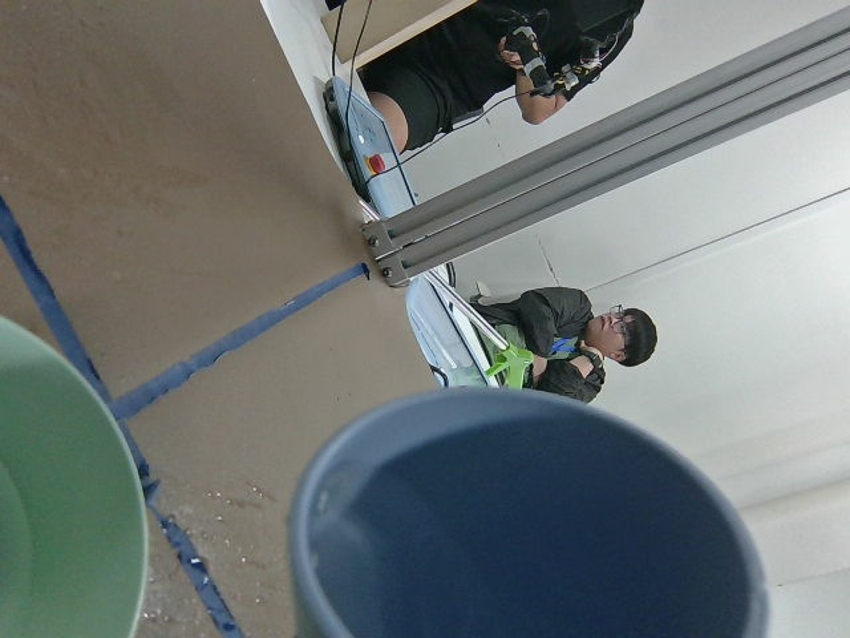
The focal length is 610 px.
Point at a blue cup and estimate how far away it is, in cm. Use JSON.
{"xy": [405, 550], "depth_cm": 17.4}
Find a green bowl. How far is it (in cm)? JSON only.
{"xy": [72, 504], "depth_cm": 18.9}
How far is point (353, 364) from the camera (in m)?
0.481
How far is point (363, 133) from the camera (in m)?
1.028
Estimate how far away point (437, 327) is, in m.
0.997
